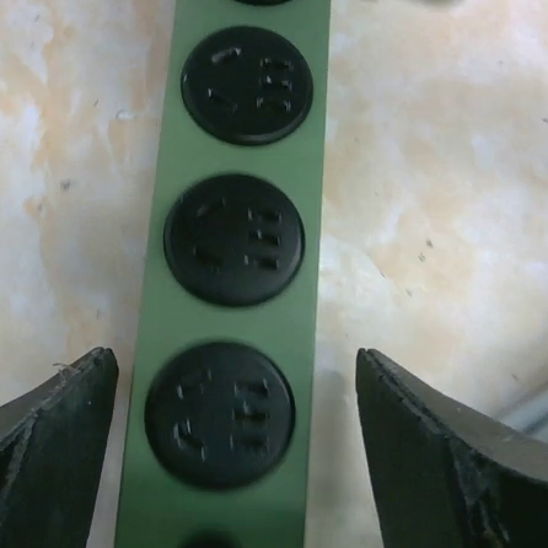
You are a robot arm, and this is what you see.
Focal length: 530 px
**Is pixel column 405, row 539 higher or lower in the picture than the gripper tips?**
lower

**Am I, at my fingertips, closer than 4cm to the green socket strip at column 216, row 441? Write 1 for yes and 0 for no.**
1

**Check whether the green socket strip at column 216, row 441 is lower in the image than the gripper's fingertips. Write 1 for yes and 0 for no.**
1

